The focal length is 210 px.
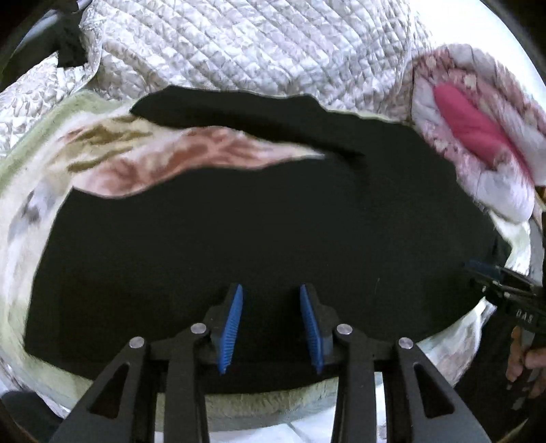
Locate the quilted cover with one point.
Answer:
(259, 51)

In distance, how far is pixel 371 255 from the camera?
0.151m

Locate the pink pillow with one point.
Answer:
(478,136)

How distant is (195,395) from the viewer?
1.80 inches

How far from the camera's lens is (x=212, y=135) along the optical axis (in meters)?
0.230

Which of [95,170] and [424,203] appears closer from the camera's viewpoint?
[95,170]

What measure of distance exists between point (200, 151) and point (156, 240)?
12.0cm

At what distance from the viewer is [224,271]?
0.424ft

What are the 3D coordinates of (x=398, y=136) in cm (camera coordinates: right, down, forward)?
(25.2, -19.2, 32.1)

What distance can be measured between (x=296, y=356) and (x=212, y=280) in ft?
0.222

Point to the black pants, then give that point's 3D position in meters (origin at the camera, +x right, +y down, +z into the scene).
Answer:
(259, 239), at (-0.007, 0.003, 0.147)

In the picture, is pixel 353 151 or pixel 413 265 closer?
pixel 413 265

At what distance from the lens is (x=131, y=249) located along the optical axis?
0.125 m

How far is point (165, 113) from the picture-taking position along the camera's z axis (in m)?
0.243

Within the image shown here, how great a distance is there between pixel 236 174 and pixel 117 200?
0.367 feet

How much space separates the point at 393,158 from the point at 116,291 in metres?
0.354

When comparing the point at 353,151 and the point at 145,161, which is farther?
the point at 353,151

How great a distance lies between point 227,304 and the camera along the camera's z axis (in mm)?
97

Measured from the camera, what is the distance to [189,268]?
12.6 cm

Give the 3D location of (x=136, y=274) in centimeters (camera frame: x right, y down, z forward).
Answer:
(-8.8, 2.6, 11.6)
